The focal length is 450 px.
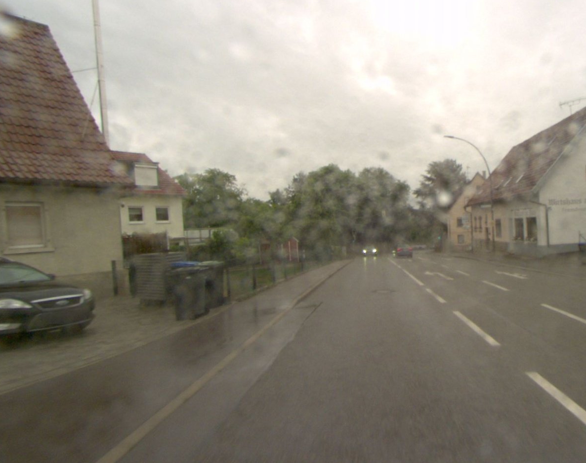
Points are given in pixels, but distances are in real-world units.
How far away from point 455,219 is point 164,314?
185 feet

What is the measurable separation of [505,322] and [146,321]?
756 cm

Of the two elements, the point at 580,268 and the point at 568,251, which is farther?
the point at 568,251

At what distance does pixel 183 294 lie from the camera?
9539 millimetres

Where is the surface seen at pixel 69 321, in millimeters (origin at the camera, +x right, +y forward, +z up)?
(-3517, 8175, -1501)

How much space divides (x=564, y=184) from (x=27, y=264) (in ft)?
90.9

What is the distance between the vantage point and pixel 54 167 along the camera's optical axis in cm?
1422

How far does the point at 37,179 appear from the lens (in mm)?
13458

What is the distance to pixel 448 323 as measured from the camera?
830 centimetres

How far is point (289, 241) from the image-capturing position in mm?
30080

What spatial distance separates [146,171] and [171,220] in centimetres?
390

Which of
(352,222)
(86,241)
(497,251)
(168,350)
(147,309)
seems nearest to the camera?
(168,350)

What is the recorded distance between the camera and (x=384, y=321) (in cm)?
890

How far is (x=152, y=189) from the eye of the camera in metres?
35.1

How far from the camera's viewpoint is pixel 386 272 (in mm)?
22063

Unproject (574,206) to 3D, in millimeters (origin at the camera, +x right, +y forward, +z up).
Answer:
(18225, 26095, 1631)

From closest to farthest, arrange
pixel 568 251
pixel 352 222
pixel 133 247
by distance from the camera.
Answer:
pixel 133 247, pixel 568 251, pixel 352 222

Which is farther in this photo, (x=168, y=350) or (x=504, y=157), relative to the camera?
(x=504, y=157)

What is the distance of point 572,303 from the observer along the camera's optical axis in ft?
31.7

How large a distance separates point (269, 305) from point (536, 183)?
75.2ft

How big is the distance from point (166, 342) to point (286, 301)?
173 inches

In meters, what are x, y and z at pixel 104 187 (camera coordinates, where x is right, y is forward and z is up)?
(-5.27, 14.52, 1.27)

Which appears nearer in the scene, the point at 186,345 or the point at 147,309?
the point at 186,345
